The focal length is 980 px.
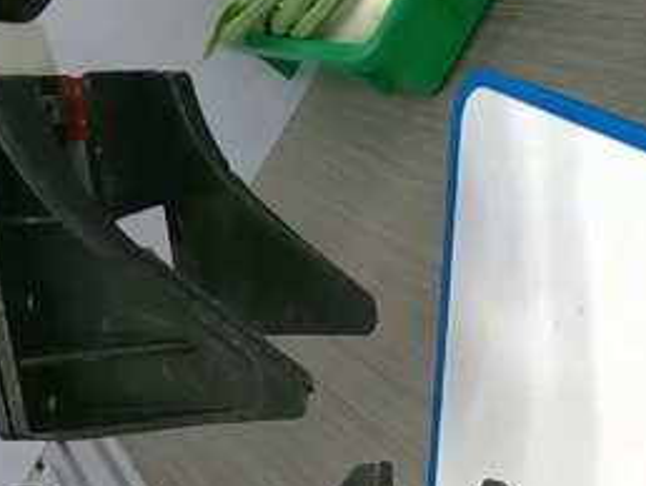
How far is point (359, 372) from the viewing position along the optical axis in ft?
1.835

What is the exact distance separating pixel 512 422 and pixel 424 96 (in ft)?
1.119

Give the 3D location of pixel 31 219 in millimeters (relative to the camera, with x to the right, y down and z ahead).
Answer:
(-78, -5, 280)

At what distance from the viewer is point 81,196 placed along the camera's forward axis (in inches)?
11.14

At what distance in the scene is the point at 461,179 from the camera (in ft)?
1.164

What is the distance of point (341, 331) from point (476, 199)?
0.240ft

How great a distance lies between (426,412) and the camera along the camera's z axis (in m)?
0.496

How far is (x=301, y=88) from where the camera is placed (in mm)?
784

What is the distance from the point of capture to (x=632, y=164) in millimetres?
265

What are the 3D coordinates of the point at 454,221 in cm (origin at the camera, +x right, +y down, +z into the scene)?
(4.9, -0.7, 36.4)

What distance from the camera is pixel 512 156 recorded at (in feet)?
1.056

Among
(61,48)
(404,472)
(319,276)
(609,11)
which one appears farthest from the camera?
(61,48)

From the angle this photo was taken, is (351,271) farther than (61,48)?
No

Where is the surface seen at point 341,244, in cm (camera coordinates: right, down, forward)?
(1.3, 0.2, 63.8)

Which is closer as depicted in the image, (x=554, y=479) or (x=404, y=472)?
(x=554, y=479)

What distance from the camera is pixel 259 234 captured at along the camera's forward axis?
37.4cm

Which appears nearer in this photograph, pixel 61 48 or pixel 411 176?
pixel 411 176

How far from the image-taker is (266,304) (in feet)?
1.238

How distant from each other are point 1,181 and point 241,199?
0.367 ft

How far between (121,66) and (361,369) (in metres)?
0.354

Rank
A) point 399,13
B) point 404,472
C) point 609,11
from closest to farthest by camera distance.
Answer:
1. point 404,472
2. point 609,11
3. point 399,13

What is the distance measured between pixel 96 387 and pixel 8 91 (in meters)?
0.084
